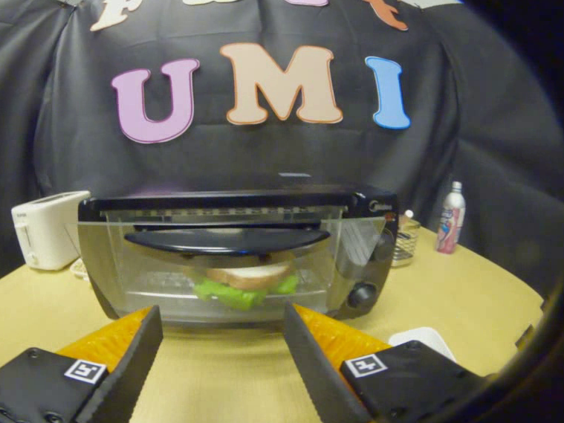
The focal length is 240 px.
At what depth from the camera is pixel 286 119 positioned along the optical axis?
688mm

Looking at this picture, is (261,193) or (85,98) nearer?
(261,193)

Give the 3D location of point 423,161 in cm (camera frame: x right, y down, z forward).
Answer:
(55.8, -21.2, 80.0)

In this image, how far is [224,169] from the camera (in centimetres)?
71.3

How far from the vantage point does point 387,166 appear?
2.567ft

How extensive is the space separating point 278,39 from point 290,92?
0.777ft

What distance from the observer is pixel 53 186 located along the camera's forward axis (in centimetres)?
61.0

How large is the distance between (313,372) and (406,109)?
3.056 feet

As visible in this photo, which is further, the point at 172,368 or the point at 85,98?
the point at 85,98

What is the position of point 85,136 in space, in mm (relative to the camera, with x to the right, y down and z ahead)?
(-661, -315, 601)

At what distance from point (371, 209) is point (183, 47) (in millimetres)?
796

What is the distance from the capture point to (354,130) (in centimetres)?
72.8

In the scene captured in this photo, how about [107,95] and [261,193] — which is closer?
[261,193]

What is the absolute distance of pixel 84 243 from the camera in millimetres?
186

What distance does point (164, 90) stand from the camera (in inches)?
24.13

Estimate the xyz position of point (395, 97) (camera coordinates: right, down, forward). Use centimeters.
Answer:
(43.5, -45.1, 71.1)

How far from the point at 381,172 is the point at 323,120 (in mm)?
281

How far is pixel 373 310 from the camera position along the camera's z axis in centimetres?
33.5

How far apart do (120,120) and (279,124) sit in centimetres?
51.7

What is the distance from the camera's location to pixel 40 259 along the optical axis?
0.328 meters

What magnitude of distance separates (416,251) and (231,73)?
30.22 inches
